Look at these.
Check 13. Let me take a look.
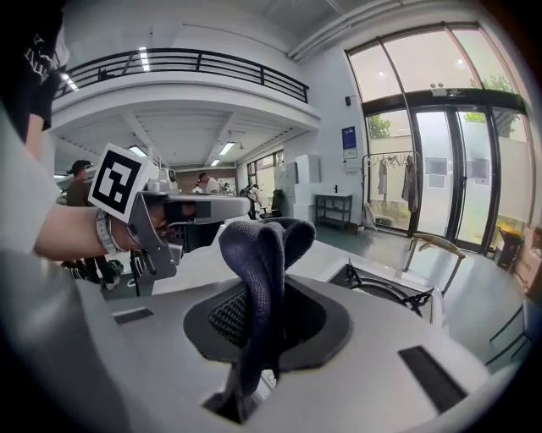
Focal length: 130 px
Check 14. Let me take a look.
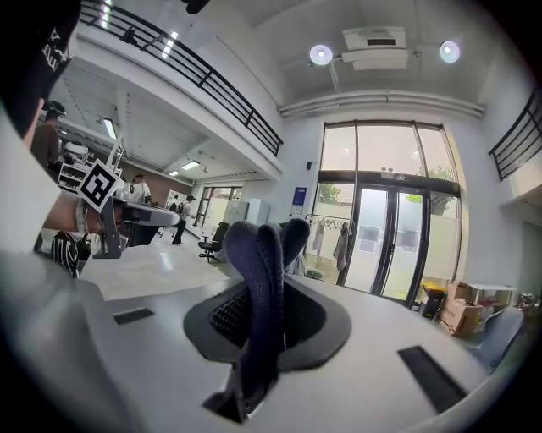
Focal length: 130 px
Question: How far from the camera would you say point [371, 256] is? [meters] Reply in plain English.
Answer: Approximately 2.07 m.

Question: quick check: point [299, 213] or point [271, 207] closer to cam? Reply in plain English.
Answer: That's point [299, 213].

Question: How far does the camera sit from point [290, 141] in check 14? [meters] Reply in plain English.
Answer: Roughly 3.48 m.

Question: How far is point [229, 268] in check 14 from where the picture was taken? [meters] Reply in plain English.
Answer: Estimated at 2.60 m.

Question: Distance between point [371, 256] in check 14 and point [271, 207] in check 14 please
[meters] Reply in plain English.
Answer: Somewhere around 2.52 m.

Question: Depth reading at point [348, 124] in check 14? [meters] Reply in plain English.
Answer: The camera is 2.78 m from point [348, 124] in check 14.

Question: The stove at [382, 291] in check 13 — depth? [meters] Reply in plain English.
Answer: The stove at [382, 291] in check 13 sits about 0.18 m away.

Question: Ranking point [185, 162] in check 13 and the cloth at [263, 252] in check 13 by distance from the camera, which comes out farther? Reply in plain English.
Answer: Farther: point [185, 162] in check 13

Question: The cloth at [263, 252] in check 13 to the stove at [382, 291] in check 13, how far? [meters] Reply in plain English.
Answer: I get 0.27 m.

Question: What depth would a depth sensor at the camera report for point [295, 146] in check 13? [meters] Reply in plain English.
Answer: The depth is 3.35 m.

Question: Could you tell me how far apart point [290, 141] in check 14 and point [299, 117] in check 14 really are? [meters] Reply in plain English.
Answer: Around 1.03 m, point to point.

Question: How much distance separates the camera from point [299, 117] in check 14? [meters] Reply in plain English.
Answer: I'd say 3.51 m.

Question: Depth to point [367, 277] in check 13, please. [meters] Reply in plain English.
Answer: I'd say 0.22 m.

